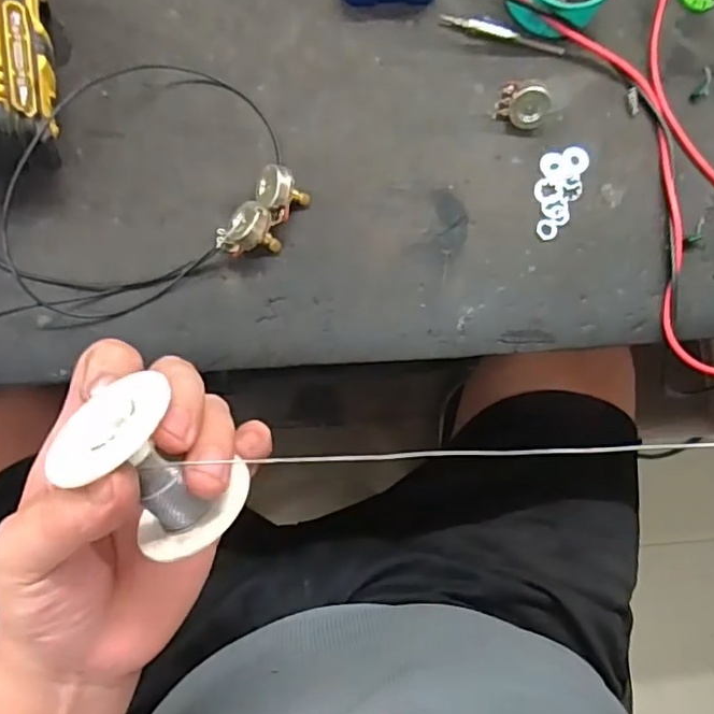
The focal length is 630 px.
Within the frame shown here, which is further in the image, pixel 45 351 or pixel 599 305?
pixel 599 305

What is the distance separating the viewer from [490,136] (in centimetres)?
38.1

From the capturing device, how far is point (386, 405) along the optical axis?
105.8 cm

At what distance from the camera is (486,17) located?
396mm

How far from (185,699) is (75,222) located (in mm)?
291

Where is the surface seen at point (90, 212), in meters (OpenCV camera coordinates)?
(-0.142, -0.076, 0.347)

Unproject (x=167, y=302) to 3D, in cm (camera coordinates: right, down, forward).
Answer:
(-10.2, -2.8, 34.4)

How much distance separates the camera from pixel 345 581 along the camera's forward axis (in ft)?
1.547

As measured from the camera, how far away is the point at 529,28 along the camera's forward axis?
0.392 meters

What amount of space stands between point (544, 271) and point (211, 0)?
244 millimetres

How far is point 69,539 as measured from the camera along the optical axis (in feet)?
0.719

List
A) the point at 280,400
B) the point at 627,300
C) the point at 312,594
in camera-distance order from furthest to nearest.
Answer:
1. the point at 280,400
2. the point at 312,594
3. the point at 627,300

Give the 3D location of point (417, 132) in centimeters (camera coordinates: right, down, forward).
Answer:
(3.5, -12.6, 37.3)

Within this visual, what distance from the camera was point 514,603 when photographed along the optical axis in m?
0.471

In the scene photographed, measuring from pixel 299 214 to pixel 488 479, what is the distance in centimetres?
37.0

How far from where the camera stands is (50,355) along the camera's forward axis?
330 millimetres

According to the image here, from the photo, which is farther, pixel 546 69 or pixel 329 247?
pixel 546 69

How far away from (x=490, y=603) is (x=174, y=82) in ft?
1.353

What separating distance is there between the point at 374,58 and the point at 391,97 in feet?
0.083

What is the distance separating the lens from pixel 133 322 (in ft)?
1.113

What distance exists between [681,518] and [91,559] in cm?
119.2

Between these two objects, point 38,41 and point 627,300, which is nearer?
point 38,41

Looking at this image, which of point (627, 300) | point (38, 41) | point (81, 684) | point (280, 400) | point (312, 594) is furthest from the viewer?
point (280, 400)
